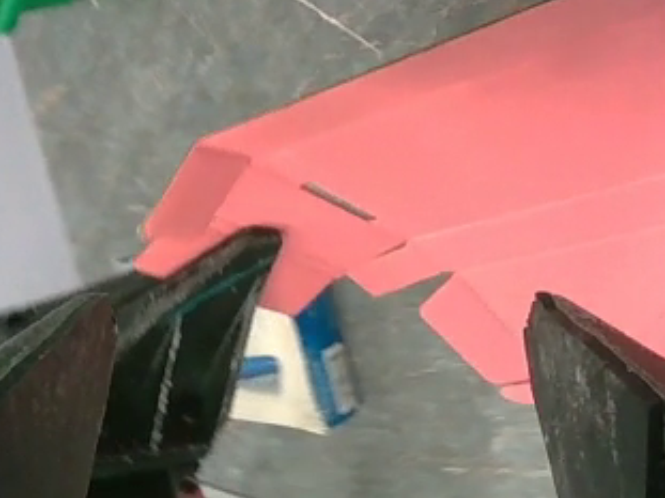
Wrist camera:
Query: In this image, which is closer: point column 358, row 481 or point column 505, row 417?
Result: The closer one is point column 505, row 417.
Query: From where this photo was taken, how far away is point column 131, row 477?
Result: I'd estimate 10.7 inches.
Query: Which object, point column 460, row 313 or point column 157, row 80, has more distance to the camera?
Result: The more distant is point column 157, row 80.
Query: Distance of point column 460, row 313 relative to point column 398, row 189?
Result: That's roughly 3.0 inches.
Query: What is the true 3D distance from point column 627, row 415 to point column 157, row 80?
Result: Around 19.3 inches, point to point.
